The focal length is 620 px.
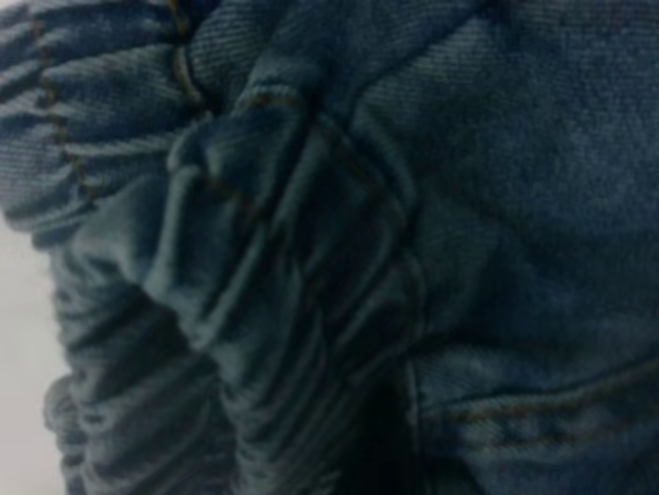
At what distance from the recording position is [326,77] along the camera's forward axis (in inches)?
4.55

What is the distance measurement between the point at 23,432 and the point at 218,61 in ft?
0.43

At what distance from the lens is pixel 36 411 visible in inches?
7.14

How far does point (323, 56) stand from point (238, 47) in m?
0.02

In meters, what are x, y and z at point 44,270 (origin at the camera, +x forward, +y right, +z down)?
(0.161, -0.071, 0.004)

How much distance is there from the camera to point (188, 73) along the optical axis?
12.0cm

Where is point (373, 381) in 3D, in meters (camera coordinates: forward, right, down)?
(0.120, 0.009, 0.024)

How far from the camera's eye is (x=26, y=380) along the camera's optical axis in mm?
178

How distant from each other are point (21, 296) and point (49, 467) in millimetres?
56

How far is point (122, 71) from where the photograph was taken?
11.9cm

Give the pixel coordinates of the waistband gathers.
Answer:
(83, 114)

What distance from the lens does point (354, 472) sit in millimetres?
89

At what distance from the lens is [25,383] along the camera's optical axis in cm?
17.9

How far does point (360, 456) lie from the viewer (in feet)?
0.31

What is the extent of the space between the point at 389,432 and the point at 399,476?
1.2 cm
